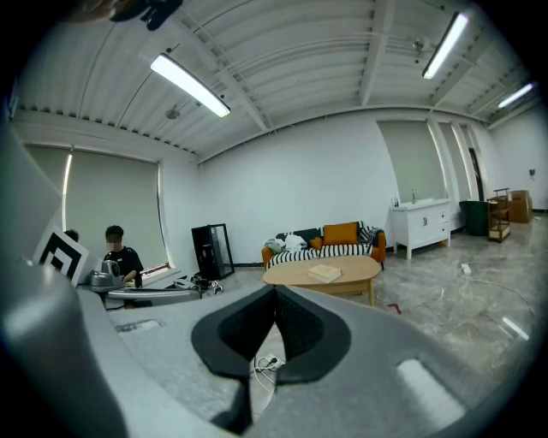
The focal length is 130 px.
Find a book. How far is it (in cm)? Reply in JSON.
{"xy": [324, 273], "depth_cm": 86.6}
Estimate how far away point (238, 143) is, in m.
2.427
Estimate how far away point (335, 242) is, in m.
1.826
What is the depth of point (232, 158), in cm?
265.5
